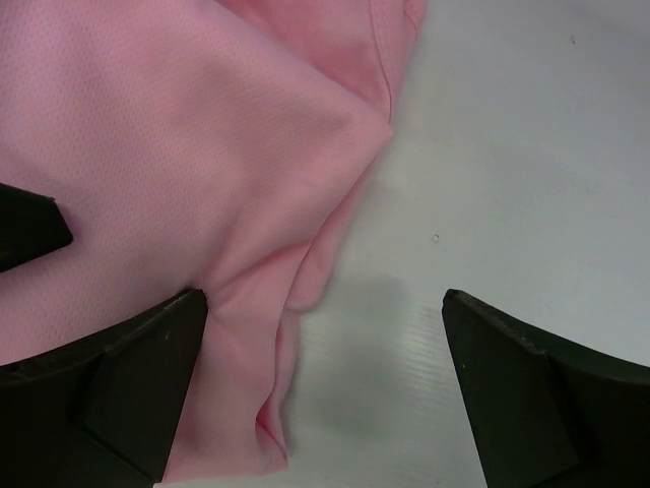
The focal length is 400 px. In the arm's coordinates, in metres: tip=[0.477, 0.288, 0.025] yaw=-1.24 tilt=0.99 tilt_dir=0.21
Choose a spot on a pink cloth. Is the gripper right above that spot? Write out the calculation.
Pink cloth: pixel (201, 136)
Where the gripper would land: (315, 297)
Error right in the image: about -0.046 m
Error up in the image: about 0.060 m
Image right, in the arm's axes = (cos(yaw), sin(yaw)) = (cos(-1.24), sin(-1.24)) = (0.325, -0.946)
Image up, in the arm's axes = (-sin(yaw), cos(yaw)) = (0.946, 0.325)
Move = error right * image right + error up * image up = -0.046 * (0.325, -0.946) + 0.060 * (0.946, 0.325) = (0.042, 0.063) m
Goal = tip + move = (0.477, 0.288) + (0.042, 0.063) = (0.519, 0.351) m
Length of the move = sqrt(0.042^2 + 0.063^2) = 0.076 m
Lined up (within 0.02 m)? 0.076 >= 0.02, so no
